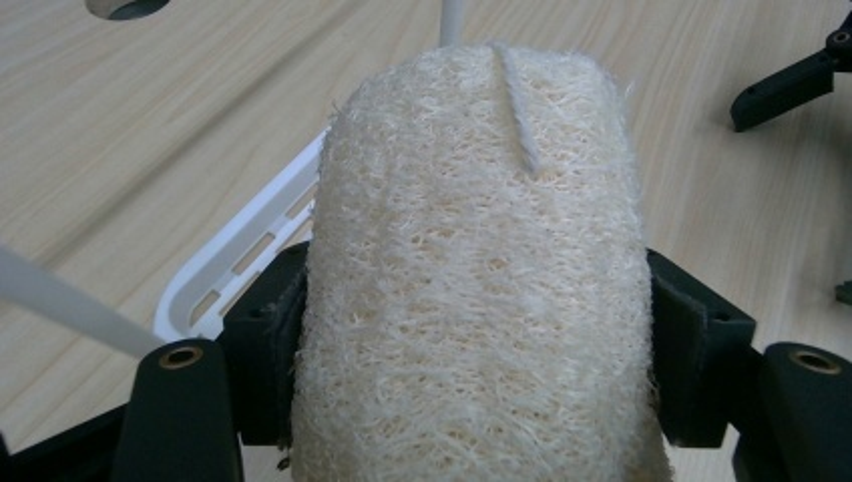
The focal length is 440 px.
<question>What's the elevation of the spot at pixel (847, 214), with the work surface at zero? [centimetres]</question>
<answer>0.0 centimetres</answer>
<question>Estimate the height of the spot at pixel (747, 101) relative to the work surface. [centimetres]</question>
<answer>1.9 centimetres</answer>
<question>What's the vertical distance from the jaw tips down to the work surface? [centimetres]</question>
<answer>6.5 centimetres</answer>
